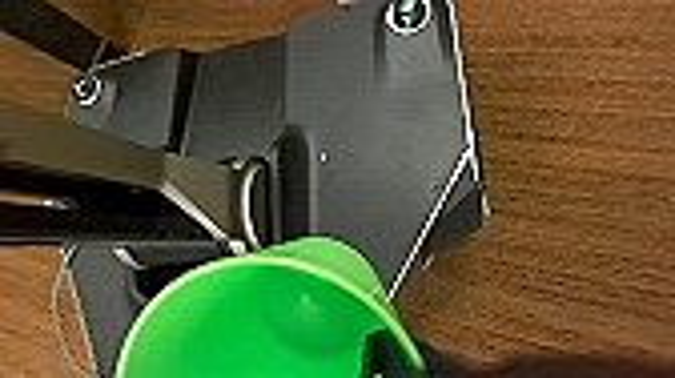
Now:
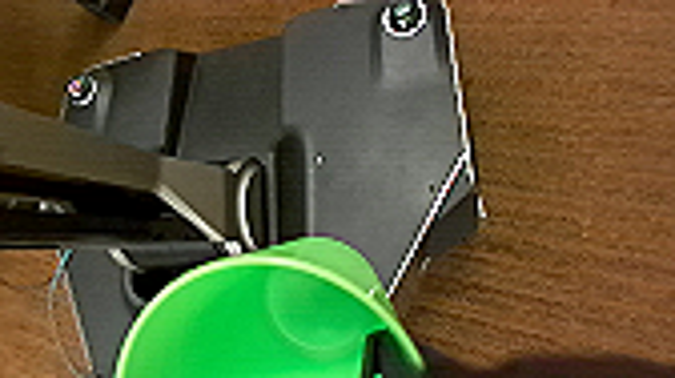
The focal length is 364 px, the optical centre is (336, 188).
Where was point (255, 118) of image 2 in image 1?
[258, 116]
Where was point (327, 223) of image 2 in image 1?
[330, 221]
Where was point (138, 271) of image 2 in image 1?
[142, 268]
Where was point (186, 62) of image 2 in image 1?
[190, 61]
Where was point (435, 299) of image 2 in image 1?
[439, 297]
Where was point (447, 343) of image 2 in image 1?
[449, 343]
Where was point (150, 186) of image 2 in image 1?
[153, 182]
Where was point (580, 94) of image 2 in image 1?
[584, 92]
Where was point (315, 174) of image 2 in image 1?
[319, 173]
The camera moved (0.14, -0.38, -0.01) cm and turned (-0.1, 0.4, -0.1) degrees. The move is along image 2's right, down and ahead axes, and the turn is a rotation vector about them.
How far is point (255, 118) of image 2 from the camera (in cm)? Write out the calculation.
In image 1: (258, 116)
Lens distortion: small
Without the rotation = (258, 116) rotated by (0.1, -0.4, 0.1) degrees = (255, 115)
Disparity in y = 115 − 118 = -3 px, too small to triangulate
Estimated depth ≈ 53.6 cm
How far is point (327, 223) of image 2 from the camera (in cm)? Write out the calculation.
In image 1: (330, 221)
Lens distortion: small
Without the rotation = (330, 221) rotated by (0.1, -0.4, 0.1) degrees = (327, 220)
Disparity in y = 220 − 223 = -3 px, too small to triangulate
Estimated depth ≈ 43.0 cm
